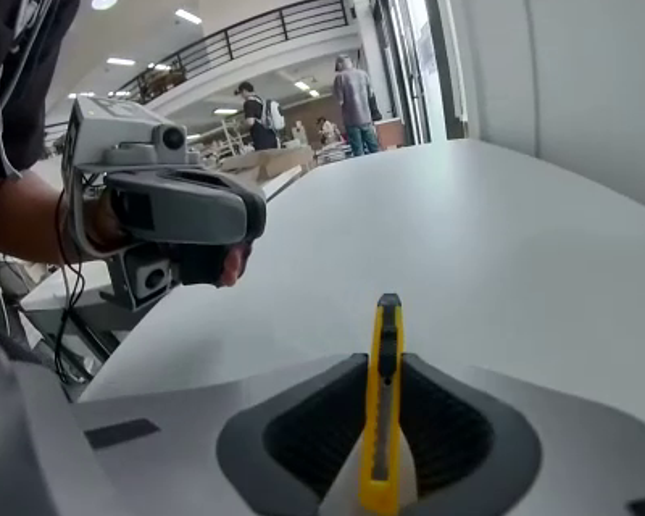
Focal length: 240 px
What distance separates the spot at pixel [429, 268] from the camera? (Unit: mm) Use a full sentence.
Seen from the camera, the spot at pixel [429, 268] lies at a depth of 197 millimetres.
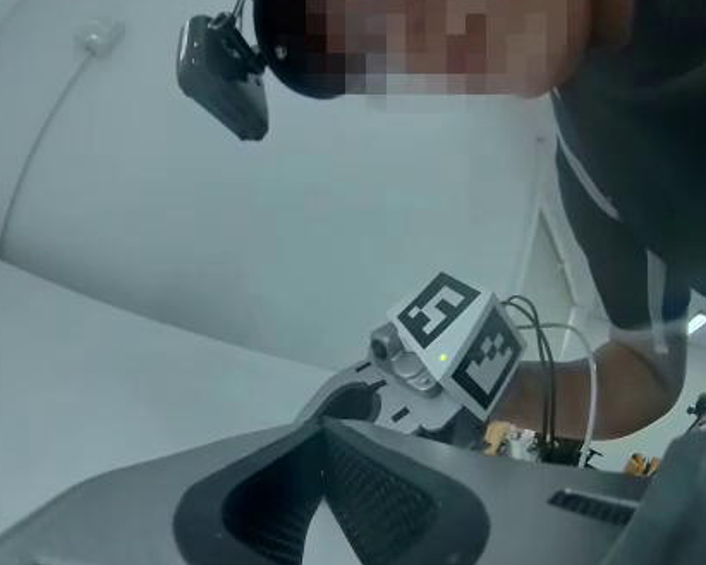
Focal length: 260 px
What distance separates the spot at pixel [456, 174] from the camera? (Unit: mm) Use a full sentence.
Seen from the camera, the spot at pixel [456, 174] lies at a depth of 1001 millimetres.
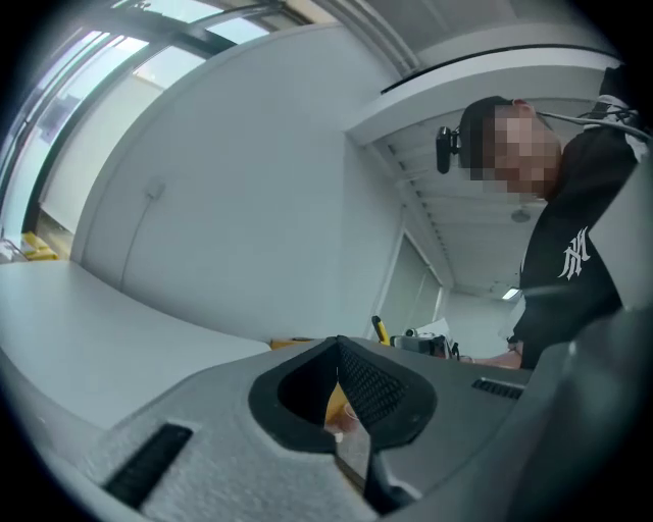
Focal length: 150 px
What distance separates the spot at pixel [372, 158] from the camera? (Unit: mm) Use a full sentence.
Seen from the camera, the spot at pixel [372, 158] lies at a depth of 1343 millimetres.
